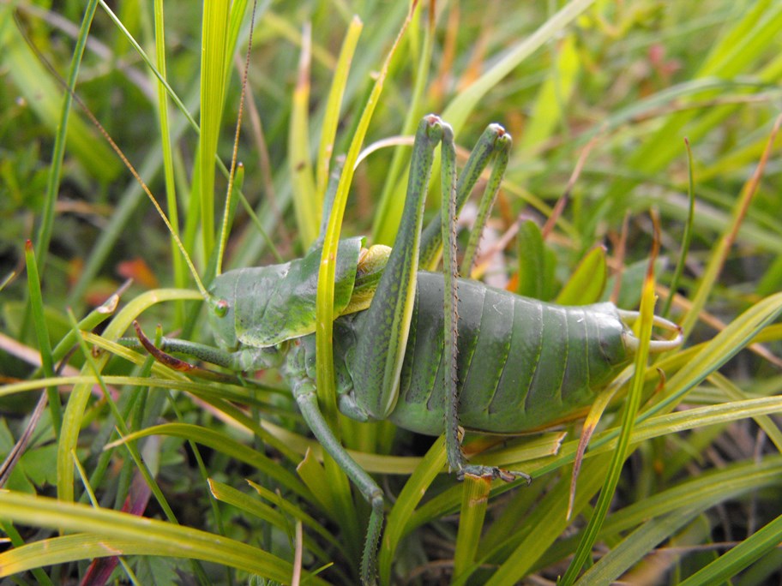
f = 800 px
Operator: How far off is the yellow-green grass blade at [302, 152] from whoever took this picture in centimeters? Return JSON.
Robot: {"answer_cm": 8}
